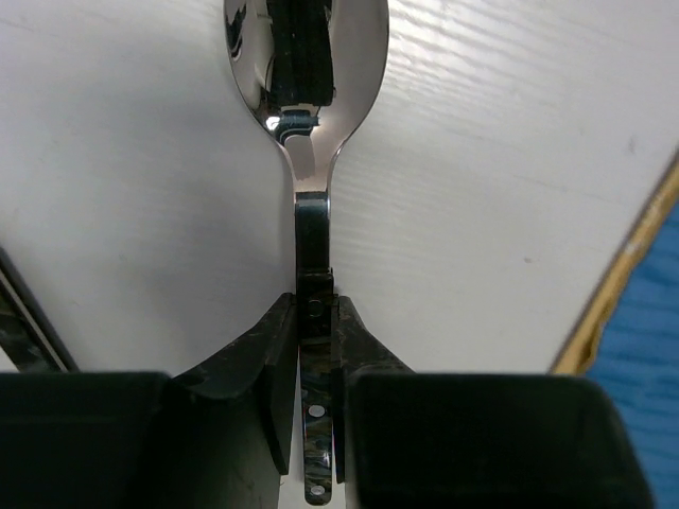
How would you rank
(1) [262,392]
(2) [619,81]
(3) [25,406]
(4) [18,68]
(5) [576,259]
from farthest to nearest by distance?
(5) [576,259], (2) [619,81], (4) [18,68], (1) [262,392], (3) [25,406]

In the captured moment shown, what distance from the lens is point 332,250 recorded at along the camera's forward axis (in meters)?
0.146

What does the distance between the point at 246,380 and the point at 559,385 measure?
5.4 centimetres

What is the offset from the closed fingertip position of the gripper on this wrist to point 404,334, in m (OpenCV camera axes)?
(0.034, 0.013, 0.015)

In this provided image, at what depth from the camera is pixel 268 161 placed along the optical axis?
0.429ft

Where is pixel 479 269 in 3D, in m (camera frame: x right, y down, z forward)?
(0.056, 0.004, 0.157)

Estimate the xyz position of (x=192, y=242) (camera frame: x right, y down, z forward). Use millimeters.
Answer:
(-46, -5, 139)

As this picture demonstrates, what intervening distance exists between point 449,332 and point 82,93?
0.490ft

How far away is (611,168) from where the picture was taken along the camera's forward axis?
0.146m

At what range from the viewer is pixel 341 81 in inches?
4.36

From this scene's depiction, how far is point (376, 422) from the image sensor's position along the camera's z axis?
33 millimetres

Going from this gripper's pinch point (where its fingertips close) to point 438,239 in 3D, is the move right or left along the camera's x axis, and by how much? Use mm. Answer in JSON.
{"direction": "right", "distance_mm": 44}

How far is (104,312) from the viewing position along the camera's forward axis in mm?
145

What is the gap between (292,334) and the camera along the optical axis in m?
0.116

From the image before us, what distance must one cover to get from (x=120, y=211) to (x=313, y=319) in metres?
0.071

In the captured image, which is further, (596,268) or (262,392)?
(596,268)

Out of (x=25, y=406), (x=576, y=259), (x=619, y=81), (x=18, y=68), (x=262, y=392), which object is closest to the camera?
(x=25, y=406)

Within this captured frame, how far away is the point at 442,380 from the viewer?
3.4 centimetres

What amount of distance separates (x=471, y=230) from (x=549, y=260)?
3.6 centimetres

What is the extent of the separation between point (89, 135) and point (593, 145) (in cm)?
16.3

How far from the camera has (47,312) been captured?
0.467 ft

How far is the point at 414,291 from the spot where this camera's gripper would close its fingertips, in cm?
3.8

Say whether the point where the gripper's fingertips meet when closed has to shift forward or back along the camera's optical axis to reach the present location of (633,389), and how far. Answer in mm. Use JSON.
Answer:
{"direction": "forward", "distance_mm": 38}

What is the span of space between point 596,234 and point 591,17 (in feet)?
0.246

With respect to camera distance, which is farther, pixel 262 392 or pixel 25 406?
pixel 262 392

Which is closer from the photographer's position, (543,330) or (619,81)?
(619,81)

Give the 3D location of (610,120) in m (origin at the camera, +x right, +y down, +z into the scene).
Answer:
(0.094, -0.047, 0.139)
